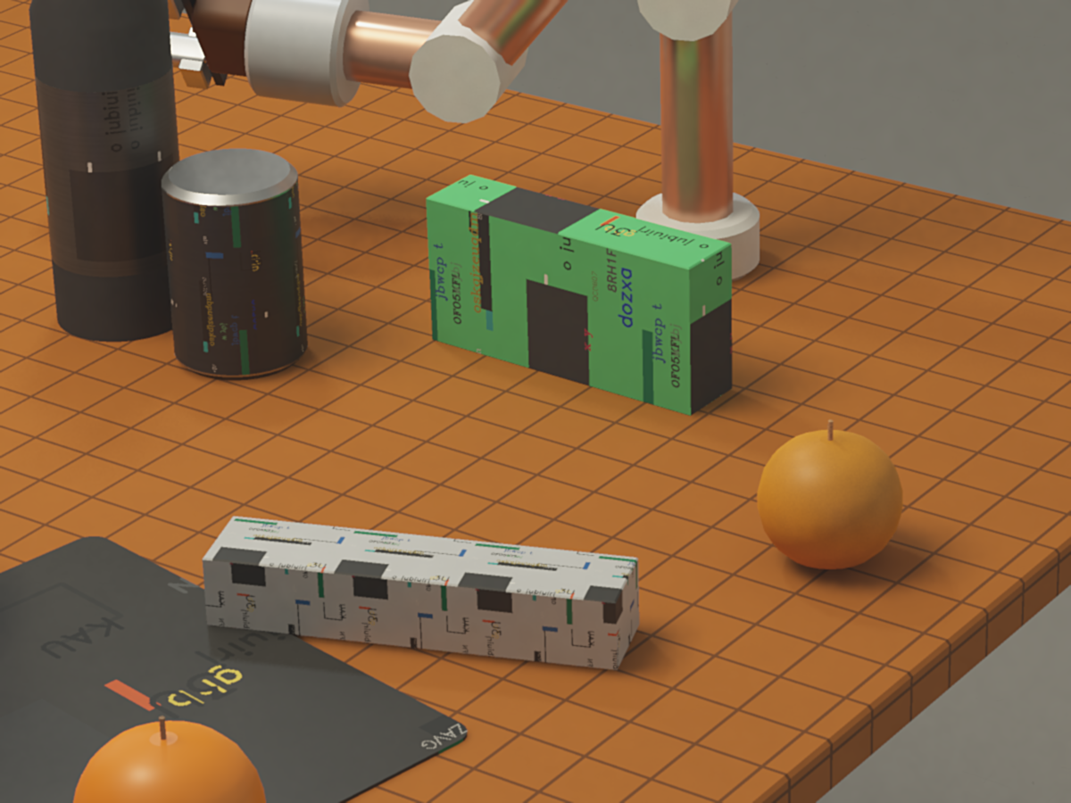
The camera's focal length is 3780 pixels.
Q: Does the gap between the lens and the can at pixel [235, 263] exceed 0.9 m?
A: yep
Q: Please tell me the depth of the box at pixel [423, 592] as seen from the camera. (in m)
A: around 1.78 m
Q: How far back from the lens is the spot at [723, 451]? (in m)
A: around 1.97 m
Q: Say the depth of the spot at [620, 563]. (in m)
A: around 1.79 m
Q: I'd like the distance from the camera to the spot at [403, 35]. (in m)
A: around 2.17 m
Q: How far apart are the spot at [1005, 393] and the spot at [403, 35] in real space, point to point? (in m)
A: around 0.41 m
